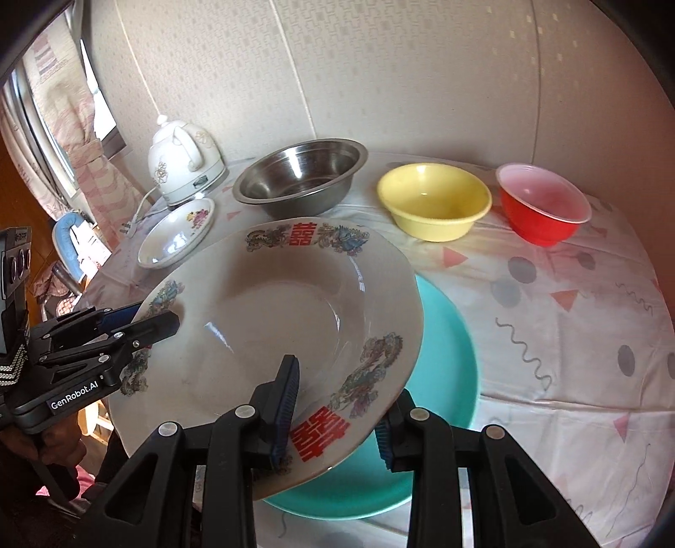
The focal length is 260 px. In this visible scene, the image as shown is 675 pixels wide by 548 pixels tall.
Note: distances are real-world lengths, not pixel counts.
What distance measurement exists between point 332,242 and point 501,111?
0.370 m

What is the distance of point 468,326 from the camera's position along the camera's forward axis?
0.177m

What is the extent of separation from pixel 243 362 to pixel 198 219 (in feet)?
1.044

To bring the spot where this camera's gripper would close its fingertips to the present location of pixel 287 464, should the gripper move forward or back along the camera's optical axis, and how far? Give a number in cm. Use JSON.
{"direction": "back", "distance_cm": 5.5}

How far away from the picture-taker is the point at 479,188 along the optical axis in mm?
220

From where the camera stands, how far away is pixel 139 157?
55.9 cm

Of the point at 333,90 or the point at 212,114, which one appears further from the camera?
the point at 212,114

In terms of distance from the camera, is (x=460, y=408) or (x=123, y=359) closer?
(x=123, y=359)

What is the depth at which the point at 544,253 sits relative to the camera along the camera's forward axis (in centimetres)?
19.6

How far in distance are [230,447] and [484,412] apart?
0.155m

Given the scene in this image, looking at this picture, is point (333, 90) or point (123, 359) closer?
point (123, 359)

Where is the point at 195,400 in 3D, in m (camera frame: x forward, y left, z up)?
(0.136, 0.086, -0.066)

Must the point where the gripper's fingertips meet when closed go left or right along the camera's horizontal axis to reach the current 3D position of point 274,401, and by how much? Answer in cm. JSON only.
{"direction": "left", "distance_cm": 2.1}

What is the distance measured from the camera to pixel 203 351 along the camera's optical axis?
0.524ft

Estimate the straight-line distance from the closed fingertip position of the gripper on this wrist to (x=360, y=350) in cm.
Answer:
2.2

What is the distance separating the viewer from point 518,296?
0.179 meters

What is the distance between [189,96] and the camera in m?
0.377

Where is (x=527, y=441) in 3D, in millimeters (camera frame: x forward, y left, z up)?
(115, -129, -98)

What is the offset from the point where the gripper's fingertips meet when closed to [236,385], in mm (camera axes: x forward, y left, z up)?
(13, 59, -18)

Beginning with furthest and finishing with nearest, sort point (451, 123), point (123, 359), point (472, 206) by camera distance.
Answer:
point (451, 123), point (472, 206), point (123, 359)

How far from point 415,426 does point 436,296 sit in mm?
135

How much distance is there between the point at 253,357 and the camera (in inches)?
5.96

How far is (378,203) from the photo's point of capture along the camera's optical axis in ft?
0.957

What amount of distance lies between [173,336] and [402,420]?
0.539ft

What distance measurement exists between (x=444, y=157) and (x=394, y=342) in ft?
1.322

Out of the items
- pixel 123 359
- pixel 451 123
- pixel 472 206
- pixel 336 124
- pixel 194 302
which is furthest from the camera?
pixel 336 124

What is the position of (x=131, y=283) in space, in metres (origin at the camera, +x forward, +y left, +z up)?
(0.322, 0.319, 0.018)
